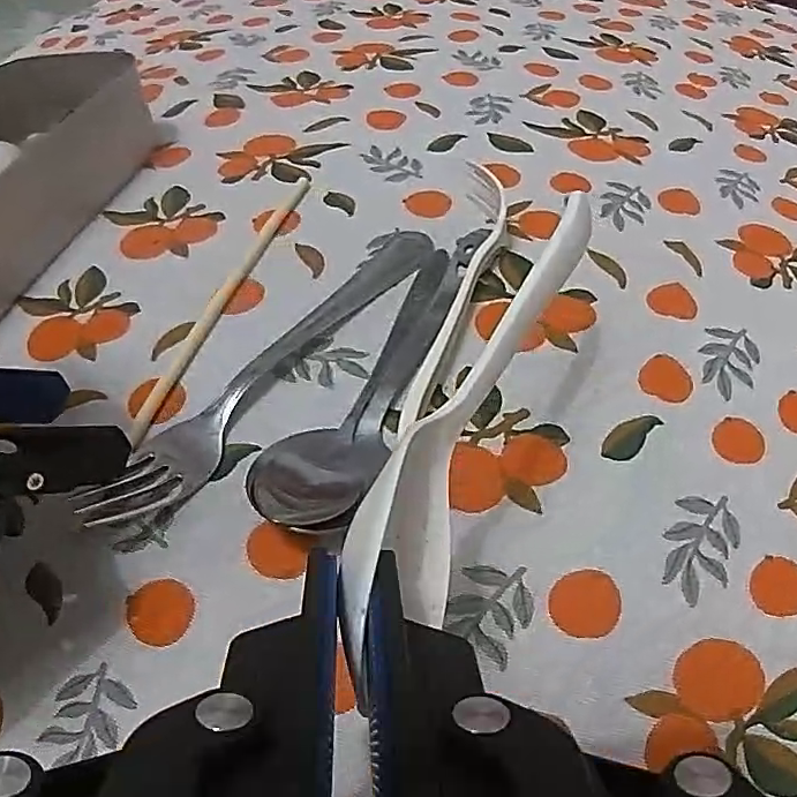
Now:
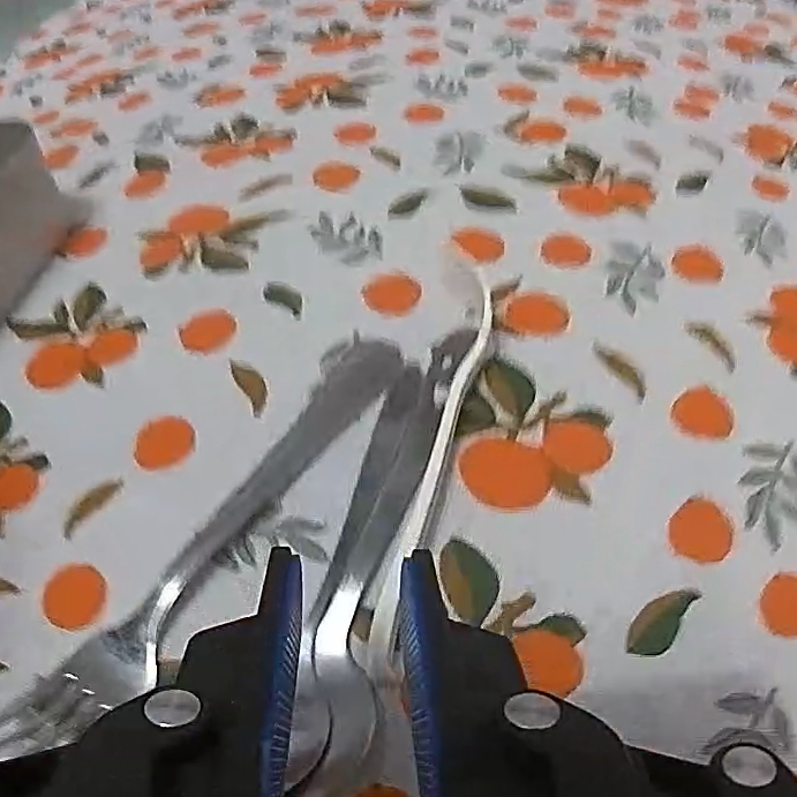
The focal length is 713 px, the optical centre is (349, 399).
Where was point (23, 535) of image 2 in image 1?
[114, 359]
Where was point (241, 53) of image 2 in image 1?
[305, 23]
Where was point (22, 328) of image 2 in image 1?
[116, 215]
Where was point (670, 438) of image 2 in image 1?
[644, 315]
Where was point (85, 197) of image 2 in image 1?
[170, 124]
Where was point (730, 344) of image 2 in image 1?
[700, 258]
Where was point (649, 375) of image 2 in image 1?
[631, 272]
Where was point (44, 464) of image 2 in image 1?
[134, 309]
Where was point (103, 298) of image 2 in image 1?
[187, 196]
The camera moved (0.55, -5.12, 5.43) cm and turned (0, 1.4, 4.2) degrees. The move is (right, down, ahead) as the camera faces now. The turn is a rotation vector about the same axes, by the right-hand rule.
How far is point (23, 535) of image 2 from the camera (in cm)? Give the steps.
In image 1: (114, 359)
Lens distortion: too large to triangulate
Depth ≈ 20.3 cm
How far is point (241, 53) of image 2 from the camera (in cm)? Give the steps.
In image 1: (305, 23)
Lens distortion: too large to triangulate
Depth ≈ 41.7 cm
